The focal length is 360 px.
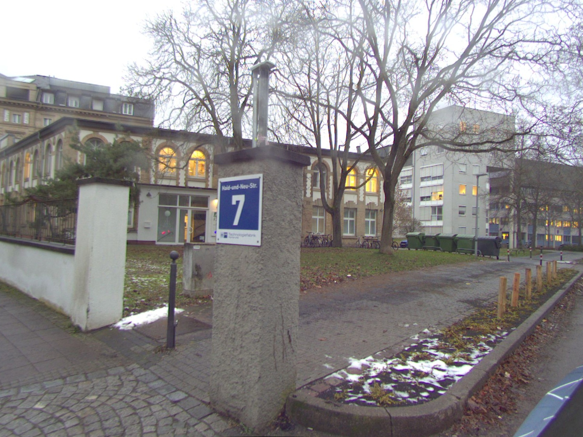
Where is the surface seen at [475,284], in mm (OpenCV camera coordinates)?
(4654, 1610, 9505)

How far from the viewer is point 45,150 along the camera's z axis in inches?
1012

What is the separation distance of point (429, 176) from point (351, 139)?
135 ft

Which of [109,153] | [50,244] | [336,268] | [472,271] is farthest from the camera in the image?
[109,153]

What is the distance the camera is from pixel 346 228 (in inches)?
1233

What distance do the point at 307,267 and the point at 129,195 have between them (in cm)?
727

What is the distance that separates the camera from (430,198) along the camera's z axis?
5809 centimetres

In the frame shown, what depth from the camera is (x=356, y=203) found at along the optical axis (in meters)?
30.8

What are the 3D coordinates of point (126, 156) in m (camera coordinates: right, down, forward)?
(-8.10, -2.93, 17.22)

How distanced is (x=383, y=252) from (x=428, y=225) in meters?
45.1

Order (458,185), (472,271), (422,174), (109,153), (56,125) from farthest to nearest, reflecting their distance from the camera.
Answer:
(422,174), (458,185), (56,125), (109,153), (472,271)

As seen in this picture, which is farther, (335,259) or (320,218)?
(320,218)

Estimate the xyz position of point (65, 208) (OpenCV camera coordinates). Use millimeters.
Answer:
(-3772, -151, 5802)

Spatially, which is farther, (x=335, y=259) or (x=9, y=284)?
(x=335, y=259)

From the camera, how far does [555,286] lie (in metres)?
9.67

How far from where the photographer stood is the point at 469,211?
182ft

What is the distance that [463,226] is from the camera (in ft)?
180

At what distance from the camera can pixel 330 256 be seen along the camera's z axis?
50.3 feet

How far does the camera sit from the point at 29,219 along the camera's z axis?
7.12m

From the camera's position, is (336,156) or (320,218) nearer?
(336,156)

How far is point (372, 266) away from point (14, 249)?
9.89 metres

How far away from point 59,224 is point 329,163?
25376 millimetres

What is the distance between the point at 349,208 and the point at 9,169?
31.9m
